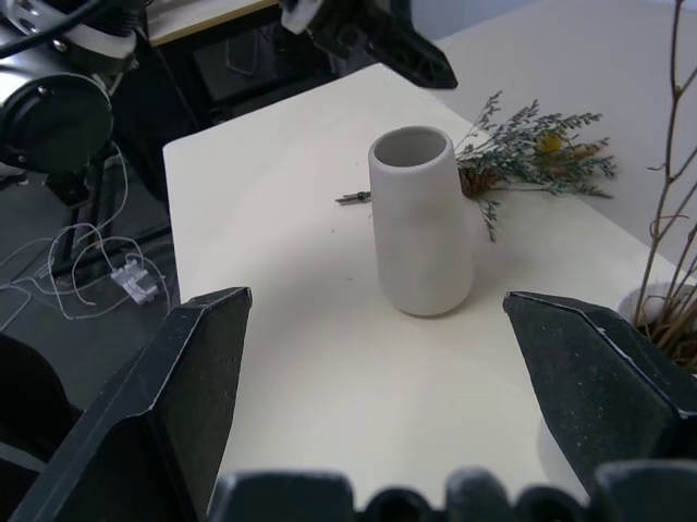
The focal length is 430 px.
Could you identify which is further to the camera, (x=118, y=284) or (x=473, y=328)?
(x=118, y=284)

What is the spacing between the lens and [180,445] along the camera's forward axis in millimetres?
62

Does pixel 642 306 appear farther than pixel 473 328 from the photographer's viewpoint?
No

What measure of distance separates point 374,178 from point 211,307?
0.222 meters

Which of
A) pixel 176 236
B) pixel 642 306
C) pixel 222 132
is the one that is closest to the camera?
pixel 642 306

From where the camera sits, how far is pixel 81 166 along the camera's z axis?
0.898 feet

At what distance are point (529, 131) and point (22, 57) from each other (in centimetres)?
41.8

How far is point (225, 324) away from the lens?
3.36 inches

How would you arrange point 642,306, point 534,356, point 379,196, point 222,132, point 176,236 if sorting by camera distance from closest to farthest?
point 534,356 < point 642,306 < point 379,196 < point 176,236 < point 222,132

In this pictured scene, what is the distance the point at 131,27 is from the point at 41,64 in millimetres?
53

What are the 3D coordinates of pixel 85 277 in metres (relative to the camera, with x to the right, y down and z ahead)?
(-0.922, 0.059, 1.516)

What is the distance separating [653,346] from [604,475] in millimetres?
27

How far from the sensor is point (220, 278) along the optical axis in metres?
0.429

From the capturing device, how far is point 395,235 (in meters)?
0.301

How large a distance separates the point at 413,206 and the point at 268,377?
6.82 inches

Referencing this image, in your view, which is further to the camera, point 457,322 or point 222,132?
point 222,132

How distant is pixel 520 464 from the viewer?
26.1 cm

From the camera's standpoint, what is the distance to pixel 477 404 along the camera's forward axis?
292mm

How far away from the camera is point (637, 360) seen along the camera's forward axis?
6.4 centimetres

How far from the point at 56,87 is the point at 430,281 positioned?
10.32 inches

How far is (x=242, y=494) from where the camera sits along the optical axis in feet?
0.153

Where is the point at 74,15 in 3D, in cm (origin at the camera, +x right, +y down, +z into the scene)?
(-14.1, -12.8, 22.2)

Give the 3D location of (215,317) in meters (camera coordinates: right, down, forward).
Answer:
(-0.024, 0.010, 0.078)
